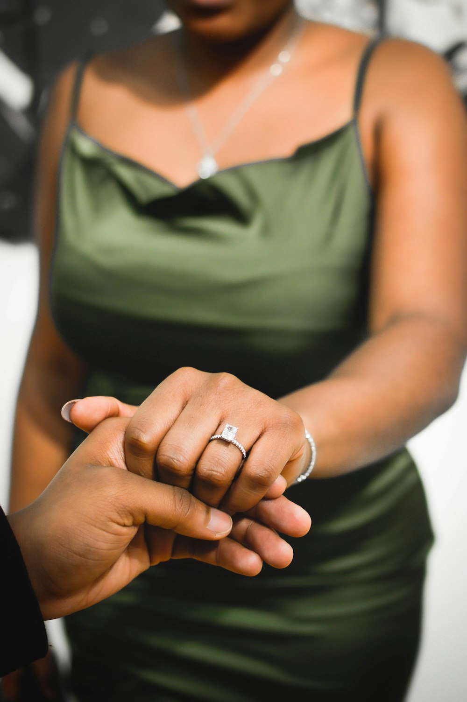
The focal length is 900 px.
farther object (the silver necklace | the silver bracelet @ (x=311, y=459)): silver necklace
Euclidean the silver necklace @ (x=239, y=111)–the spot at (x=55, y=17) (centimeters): 23.9
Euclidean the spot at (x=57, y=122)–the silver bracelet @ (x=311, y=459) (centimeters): 40.7
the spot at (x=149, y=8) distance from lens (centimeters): 86.1
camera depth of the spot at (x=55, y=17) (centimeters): 86.8
